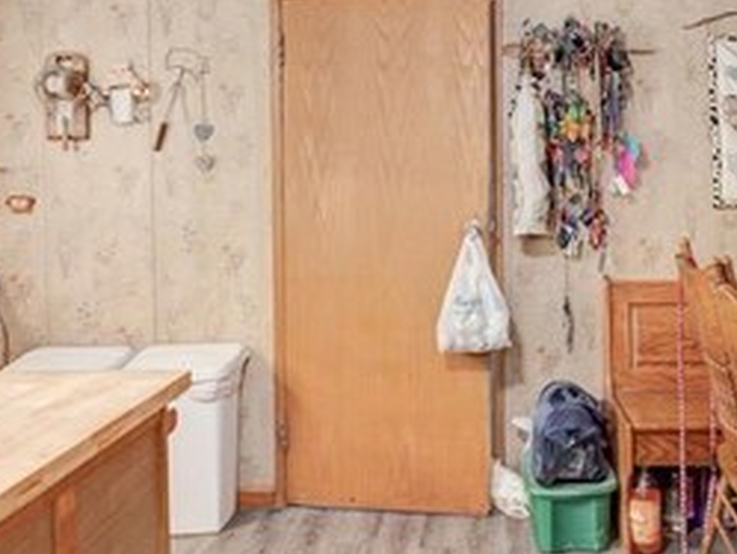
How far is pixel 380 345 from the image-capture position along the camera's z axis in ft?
10.00

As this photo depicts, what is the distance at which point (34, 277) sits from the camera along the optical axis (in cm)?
325

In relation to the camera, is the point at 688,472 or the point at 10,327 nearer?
the point at 688,472

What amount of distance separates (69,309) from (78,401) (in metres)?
2.09

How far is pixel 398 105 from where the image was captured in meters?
2.91

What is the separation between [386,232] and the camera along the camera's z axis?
2980 mm

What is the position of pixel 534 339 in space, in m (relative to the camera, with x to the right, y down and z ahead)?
(0.67, 0.23, 3.01)

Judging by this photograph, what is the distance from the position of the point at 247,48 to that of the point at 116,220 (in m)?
0.85

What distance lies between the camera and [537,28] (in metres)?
2.82

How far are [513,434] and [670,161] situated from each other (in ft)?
4.04

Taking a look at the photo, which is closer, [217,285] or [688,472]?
[688,472]

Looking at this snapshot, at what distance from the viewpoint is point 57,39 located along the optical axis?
122 inches

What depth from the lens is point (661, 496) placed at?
2.68 metres

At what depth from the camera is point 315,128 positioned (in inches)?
117

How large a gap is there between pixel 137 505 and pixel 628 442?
1.78m

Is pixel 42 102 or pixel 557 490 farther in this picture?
pixel 42 102

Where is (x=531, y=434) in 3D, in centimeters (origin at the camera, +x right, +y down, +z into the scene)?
(61, 56, 284)

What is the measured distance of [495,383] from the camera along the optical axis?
305cm

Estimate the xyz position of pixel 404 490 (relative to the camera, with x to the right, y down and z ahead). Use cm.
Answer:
(16, 79, 308)

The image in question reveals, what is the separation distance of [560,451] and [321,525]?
952mm

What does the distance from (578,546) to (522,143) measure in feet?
4.66
